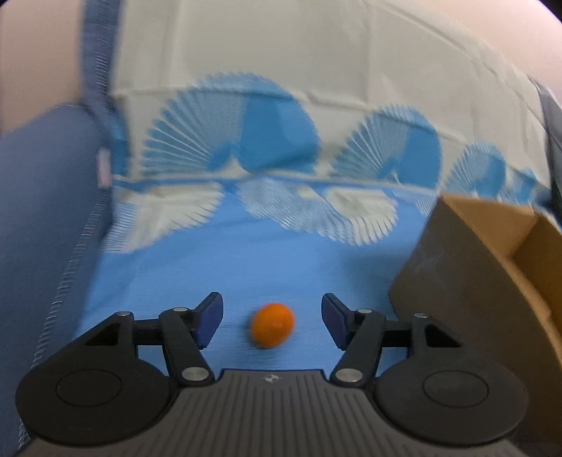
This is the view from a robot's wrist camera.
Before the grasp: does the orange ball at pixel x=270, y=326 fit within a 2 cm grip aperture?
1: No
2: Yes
1
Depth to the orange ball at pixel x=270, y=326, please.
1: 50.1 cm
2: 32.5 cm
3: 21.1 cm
3
